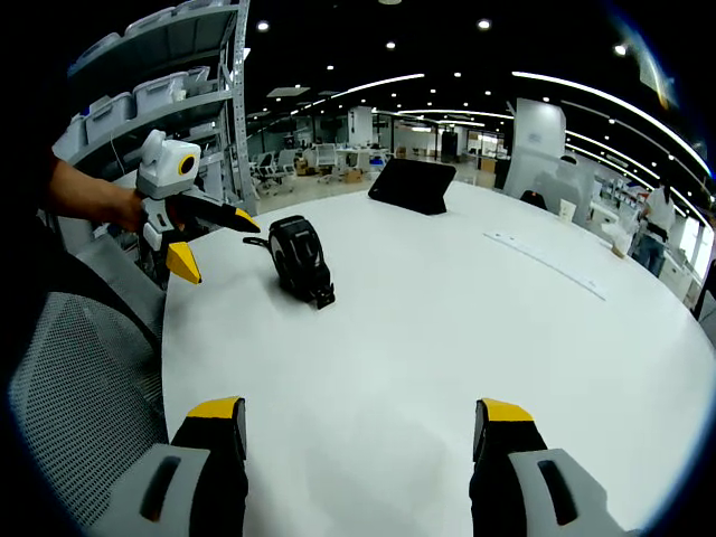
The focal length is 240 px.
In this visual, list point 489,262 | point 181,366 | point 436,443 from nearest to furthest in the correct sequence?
point 436,443 → point 181,366 → point 489,262

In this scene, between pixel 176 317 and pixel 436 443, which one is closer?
pixel 436 443

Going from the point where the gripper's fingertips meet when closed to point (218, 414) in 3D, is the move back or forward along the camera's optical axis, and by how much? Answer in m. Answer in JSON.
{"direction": "back", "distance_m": 0.053}

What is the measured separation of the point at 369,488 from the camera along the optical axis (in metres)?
0.11

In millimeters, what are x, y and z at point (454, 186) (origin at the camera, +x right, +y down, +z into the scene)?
(375, -391, 837)

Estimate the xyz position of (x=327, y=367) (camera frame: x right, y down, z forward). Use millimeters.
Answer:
(-29, 72, 194)

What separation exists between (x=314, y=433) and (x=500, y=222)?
59.9cm

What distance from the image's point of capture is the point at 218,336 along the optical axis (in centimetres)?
21.9

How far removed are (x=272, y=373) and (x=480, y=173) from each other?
208.42 inches

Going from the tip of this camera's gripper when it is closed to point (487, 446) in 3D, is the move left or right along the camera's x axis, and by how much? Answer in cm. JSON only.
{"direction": "right", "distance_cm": 4.0}

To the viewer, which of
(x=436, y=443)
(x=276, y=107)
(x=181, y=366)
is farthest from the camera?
(x=276, y=107)

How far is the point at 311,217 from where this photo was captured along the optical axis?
1.657 feet

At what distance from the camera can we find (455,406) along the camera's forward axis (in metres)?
0.16

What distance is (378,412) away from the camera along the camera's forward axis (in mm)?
160

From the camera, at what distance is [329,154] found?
13.488 ft

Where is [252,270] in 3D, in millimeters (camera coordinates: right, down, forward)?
(-162, -21, 328)

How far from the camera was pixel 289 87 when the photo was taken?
3.48m

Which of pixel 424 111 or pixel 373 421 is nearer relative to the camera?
pixel 373 421

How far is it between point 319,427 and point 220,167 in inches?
46.70

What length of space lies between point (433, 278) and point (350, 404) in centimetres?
20.1

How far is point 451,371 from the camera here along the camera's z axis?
187mm

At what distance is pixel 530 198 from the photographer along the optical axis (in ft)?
2.64

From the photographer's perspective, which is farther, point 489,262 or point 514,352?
point 489,262

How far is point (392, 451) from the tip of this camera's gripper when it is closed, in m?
0.06

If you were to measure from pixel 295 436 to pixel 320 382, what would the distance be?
0.05m

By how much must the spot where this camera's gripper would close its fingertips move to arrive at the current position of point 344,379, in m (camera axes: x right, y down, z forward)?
(-0.018, 0.017, 0.059)

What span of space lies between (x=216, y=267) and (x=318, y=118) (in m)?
6.00
